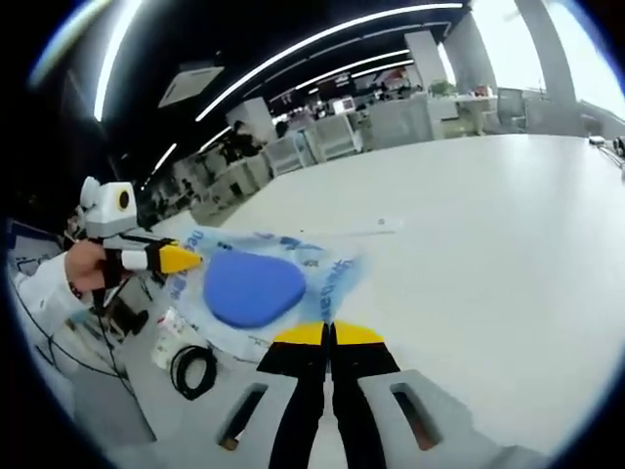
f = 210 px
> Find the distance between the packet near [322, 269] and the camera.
18 cm
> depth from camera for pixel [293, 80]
440 cm
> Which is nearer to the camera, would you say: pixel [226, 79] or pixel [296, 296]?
pixel [296, 296]
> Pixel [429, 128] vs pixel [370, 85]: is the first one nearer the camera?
yes
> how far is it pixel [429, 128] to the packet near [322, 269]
141 cm
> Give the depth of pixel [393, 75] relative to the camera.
404 cm
